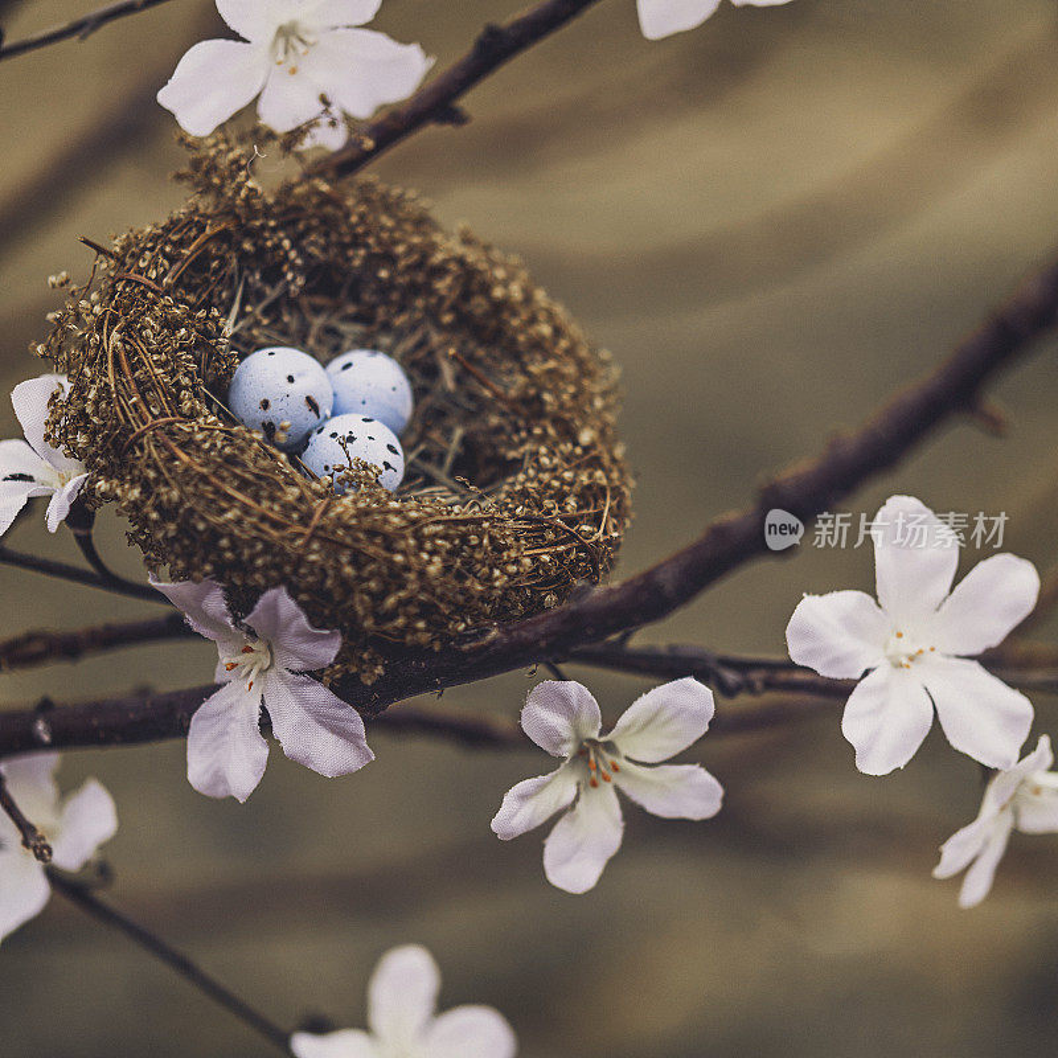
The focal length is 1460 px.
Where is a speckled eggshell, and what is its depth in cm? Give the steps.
Location: (281, 394)
Edge pixels: (236, 374), (328, 415)
Size in the image = sqrt((328 - 236)^2 + (415 - 374)^2) = 101 px
Physical size ≈ 1.4 cm
Depth = focal length * physical size / size in the image = 1460 * 1.4 / 101 = 20.2 cm
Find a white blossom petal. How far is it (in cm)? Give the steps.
Location: (911, 558)
Edge pixels: (907, 496), (917, 620)
Size in the image = sqrt((917 - 907)^2 + (620 - 496)^2) = 124 px
Physical size ≈ 1.5 cm
Depth = focal length * physical size / size in the image = 1460 * 1.5 / 124 = 17.7 cm
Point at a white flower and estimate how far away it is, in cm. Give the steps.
Location: (921, 644)
Edge pixels: (899, 496), (955, 747)
Size in the image = sqrt((955 - 899)^2 + (747 - 496)^2) = 257 px
Physical size ≈ 3.2 cm
Depth = focal length * physical size / size in the image = 1460 * 3.2 / 257 = 18.2 cm
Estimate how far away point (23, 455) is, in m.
0.185
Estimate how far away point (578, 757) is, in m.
0.188
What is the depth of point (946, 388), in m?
0.139
